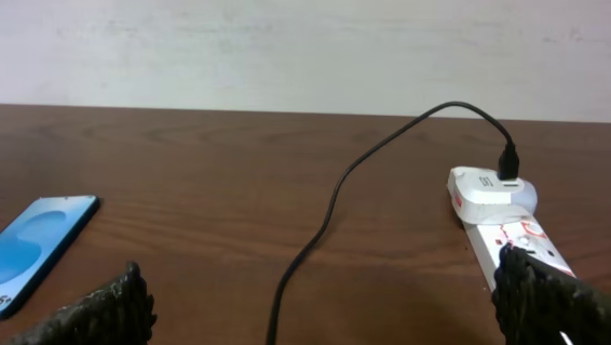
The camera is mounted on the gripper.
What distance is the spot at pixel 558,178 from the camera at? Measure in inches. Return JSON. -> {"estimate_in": 17.0}
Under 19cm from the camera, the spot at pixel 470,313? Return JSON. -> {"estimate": false}
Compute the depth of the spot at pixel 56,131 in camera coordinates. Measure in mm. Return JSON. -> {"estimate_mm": 577}
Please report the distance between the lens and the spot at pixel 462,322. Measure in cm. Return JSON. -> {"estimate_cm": 26.9}
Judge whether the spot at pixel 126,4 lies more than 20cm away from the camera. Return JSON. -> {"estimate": true}
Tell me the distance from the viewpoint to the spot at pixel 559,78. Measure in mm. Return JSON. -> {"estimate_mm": 539}
